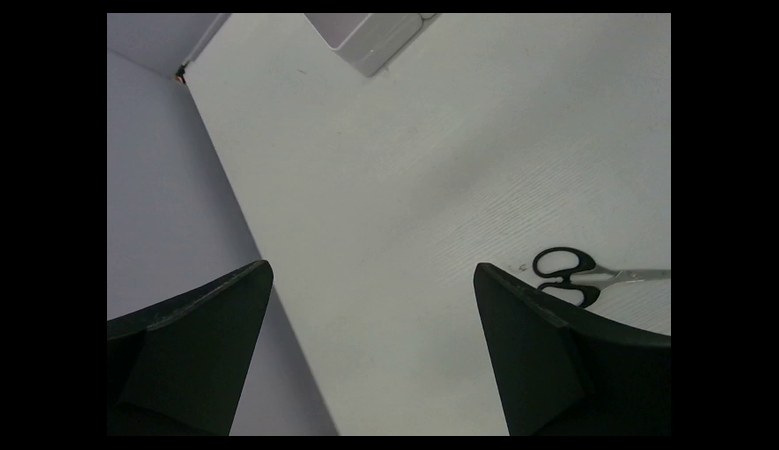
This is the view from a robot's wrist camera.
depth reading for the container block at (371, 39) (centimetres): 37
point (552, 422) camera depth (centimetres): 8
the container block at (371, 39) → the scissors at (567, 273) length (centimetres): 31
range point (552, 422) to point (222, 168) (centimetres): 62
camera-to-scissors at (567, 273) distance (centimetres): 32
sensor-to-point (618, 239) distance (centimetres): 30
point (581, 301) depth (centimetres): 31
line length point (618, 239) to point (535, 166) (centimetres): 10
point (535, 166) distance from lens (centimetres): 34
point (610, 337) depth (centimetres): 7
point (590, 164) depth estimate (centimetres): 32
